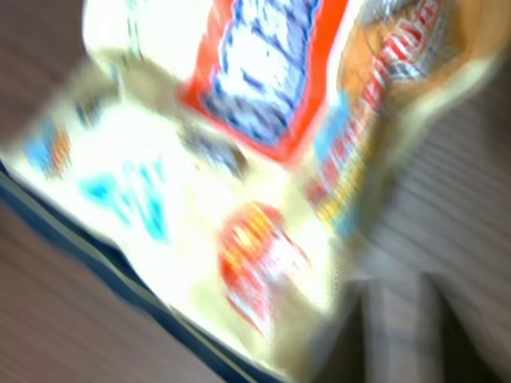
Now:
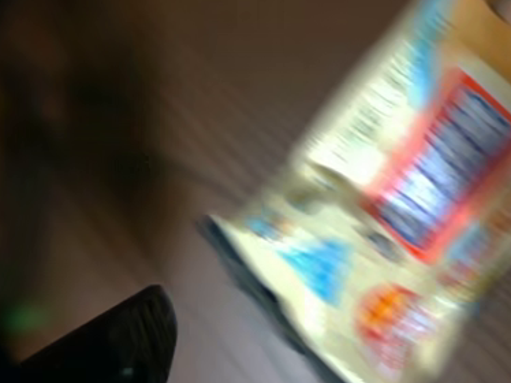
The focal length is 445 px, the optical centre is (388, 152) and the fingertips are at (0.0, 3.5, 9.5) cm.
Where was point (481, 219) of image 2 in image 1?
[345, 86]
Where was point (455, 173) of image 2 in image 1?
[287, 18]
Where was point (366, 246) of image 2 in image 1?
[198, 159]
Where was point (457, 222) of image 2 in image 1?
[311, 98]
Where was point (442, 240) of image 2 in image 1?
[298, 128]
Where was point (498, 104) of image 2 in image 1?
out of view
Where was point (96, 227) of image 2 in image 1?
out of view
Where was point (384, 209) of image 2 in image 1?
[210, 98]
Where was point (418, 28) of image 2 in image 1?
out of view
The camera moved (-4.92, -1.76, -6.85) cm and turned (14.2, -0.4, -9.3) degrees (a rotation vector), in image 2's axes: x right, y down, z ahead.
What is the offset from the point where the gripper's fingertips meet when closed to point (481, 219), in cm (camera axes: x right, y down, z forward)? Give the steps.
Match in image 1: (345, 86)
Lens distortion: small
With the camera's turn undone = (345, 86) rotated by (-14.2, 0.4, 9.3) degrees = (351, 191)
Disparity in x = 351 - 481 = -130 px
Pixels from centre = 351 - 388 = -37 px
Depth = (focal length · move right - pixels from centre · move ahead) / disparity = (445 · (-4.92) - (-37) · (-6.85)) / (-130) = (-2189.4 - 253.45) / (-130) = -2442.85 / (-130) = 18.8 cm
Right of the camera = (x - centre x) · depth / focal length = (481 - 388) · 18.8 / 445 = 3.9 cm
Down from the camera = (y - centre y) · depth / focal length = (219 - 152) · 18.8 / 445 = 2.8 cm
From the fingertips = (right, down, depth) - fingertips = (3.9, 2.8, 18.8) - (0.0, 3.5, 9.5) = (3.9, -0.7, 9.3) cm
Between the fingers? no
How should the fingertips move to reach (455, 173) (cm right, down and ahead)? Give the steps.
Match in image 1: (287, 18)
Lens distortion: small
With the camera's turn undone = (287, 18) rotated by (-14.2, 0.4, 9.3) degrees = (308, 118)
Disparity in x = 308 - 455 = -147 px
Pixels from centre = 308 - 388 = -80 px
Depth = (focal length · move right - pixels from centre · move ahead) / disparity = (445 · (-4.92) - (-80) · (-6.85)) / (-147) = (-2189.4 - 548) / (-147) = -2737.4 / (-147) = 18.6 cm
Right of the camera = (x - centre x) · depth / focal length = (455 - 388) · 18.6 / 445 = 2.8 cm
Down from the camera = (y - centre y) · depth / focal length = (173 - 152) · 18.6 / 445 = 0.9 cm
From the fingertips = (right, down, depth) - fingertips = (2.8, 0.9, 18.6) - (0.0, 3.5, 9.5) = (2.8, -2.6, 9.1) cm
Between the fingers? no
